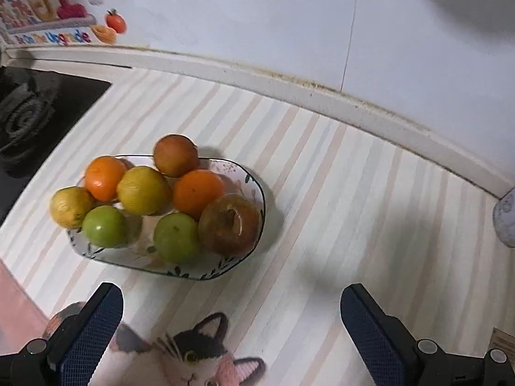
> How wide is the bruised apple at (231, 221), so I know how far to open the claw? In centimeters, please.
About 5.9 centimeters
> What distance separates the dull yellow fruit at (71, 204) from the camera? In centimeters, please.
About 31.9 centimeters
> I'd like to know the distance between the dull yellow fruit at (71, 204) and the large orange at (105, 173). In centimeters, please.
About 6.1 centimeters
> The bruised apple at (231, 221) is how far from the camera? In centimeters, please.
About 27.7 centimeters
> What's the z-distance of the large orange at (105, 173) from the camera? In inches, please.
About 13.8 inches
